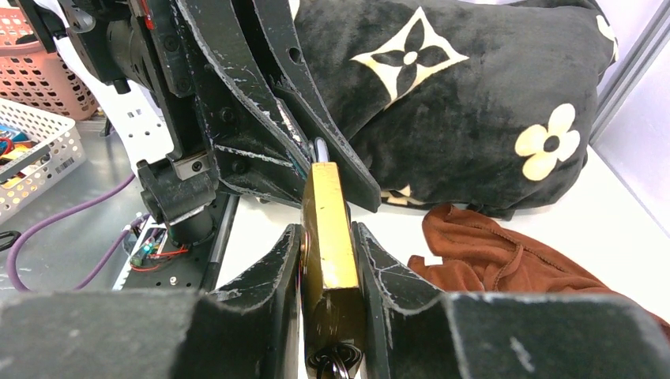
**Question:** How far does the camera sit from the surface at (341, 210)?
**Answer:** approx. 10.3 centimeters

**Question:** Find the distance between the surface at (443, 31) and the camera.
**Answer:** approx. 46.1 centimeters

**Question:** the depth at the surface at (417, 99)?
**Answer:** approx. 46.0 centimeters

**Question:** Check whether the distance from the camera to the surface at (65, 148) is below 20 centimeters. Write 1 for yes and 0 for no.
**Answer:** 0

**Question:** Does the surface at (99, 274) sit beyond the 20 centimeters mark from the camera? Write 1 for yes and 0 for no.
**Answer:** 1

